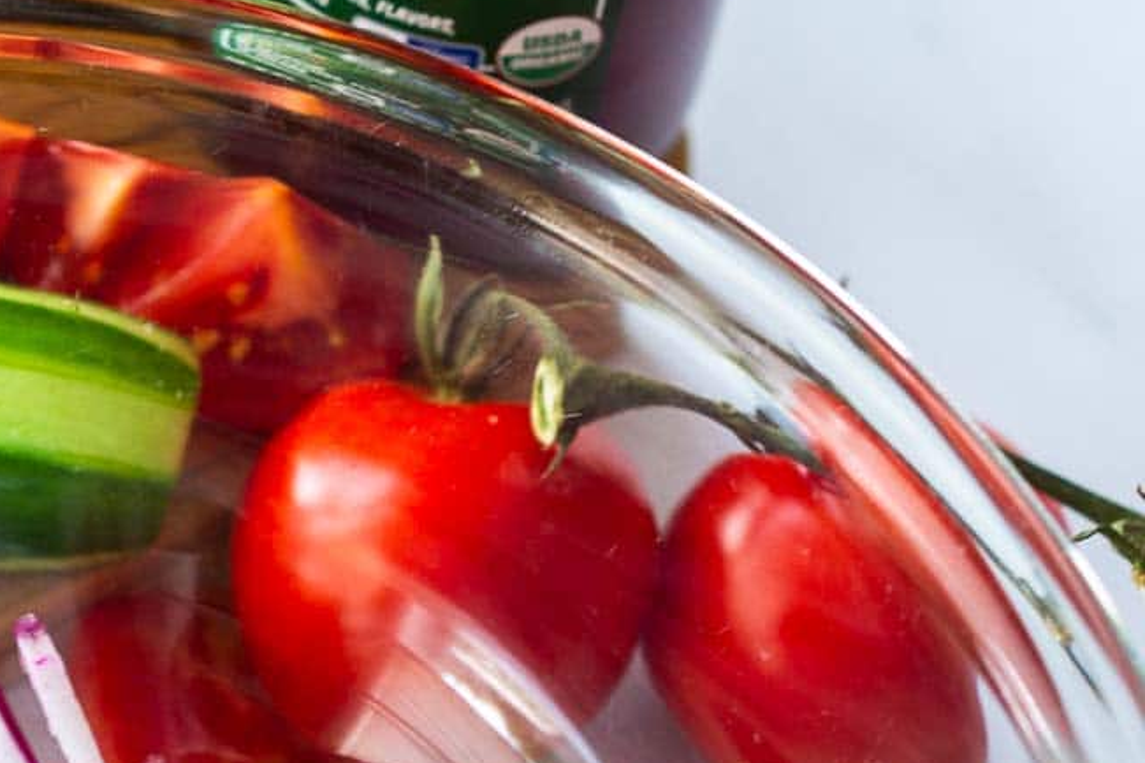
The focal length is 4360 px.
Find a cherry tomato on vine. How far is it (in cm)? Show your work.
Pixel: (435, 540)
Edges: (238, 540), (653, 559)
Span in pixels = √((653 − 238)² + (559 − 540)²) = 415 px
Actual span ≈ 4.8 cm
Depth = focal length × actual span / span in pixels = 4360 × 4.8 / 415 = 50.4 cm
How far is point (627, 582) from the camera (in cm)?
50.5
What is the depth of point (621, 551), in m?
0.50
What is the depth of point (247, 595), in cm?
51.5
